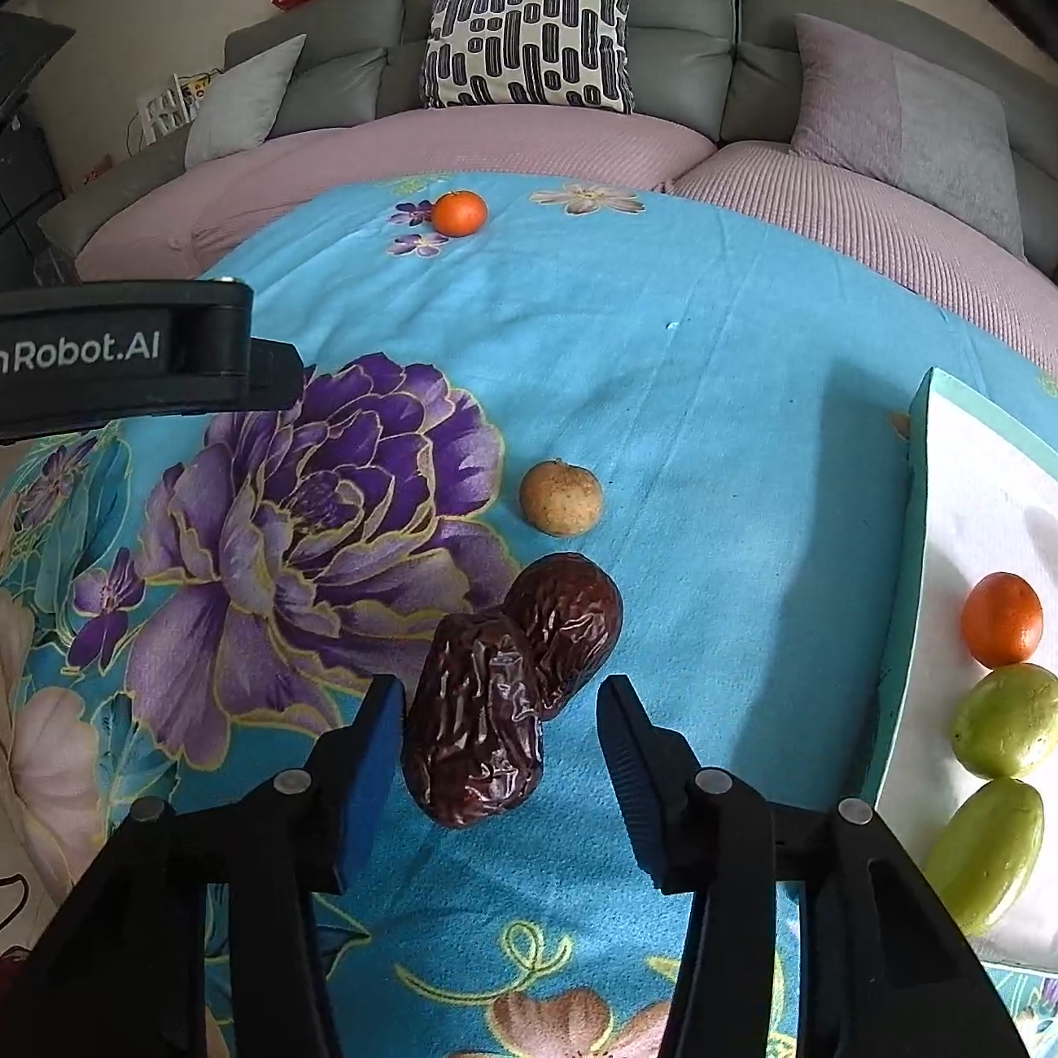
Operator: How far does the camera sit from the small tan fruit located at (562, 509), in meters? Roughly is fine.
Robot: 0.16 meters.
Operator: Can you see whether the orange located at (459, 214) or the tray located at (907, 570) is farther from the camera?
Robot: Looks like the orange.
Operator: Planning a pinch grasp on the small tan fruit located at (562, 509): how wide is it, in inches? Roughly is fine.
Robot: My estimate is 1 inch.
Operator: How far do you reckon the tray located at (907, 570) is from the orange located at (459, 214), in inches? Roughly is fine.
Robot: Looks like 13 inches.
